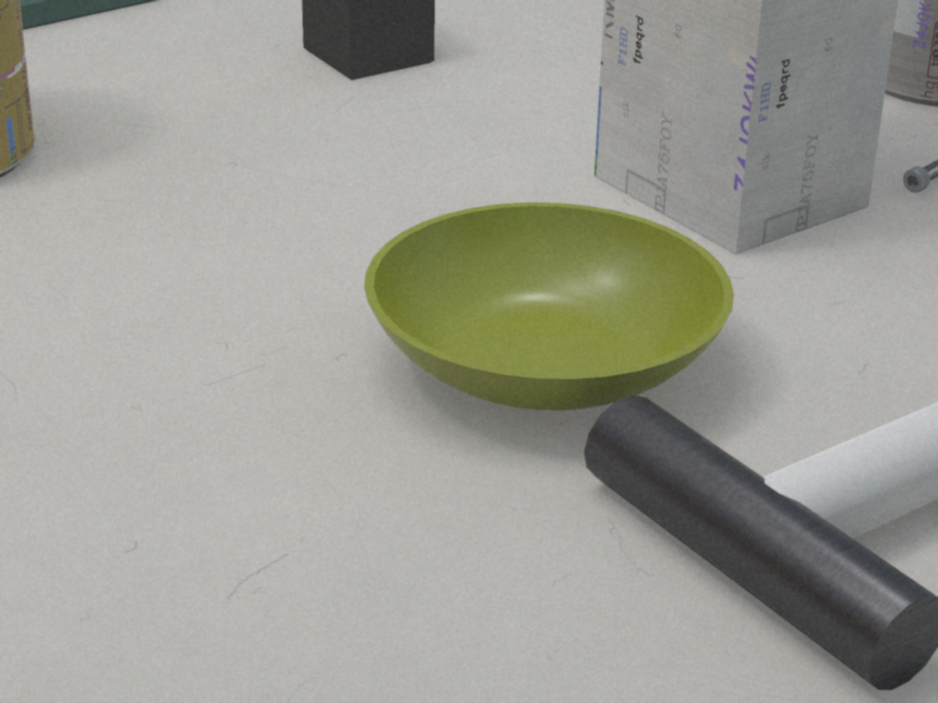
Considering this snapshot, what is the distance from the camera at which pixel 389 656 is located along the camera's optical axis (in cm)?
46.3

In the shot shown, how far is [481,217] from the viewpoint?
2.022ft

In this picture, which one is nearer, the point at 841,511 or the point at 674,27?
the point at 841,511

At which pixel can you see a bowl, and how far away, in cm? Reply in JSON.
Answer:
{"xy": [548, 302], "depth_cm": 61.2}

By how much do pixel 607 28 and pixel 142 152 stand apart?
18.7cm

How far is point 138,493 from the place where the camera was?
1.712 feet

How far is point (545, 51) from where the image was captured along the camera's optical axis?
0.819m

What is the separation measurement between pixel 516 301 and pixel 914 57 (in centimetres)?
24.9

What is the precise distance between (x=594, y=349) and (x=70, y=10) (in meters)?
0.366

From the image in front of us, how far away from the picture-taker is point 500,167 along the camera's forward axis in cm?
71.3

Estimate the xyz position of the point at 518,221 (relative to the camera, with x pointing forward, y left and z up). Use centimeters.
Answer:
(62.0, -1.6, 4.4)

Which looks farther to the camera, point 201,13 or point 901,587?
point 201,13

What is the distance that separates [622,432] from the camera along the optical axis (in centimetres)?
51.1

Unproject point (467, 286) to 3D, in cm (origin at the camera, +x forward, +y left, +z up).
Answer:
(61.0, 0.0, 2.2)

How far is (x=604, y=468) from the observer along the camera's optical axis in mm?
514

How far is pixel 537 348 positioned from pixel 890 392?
11.1 cm

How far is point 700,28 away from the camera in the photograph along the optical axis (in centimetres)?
63.4

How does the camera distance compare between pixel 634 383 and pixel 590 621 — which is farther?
pixel 634 383
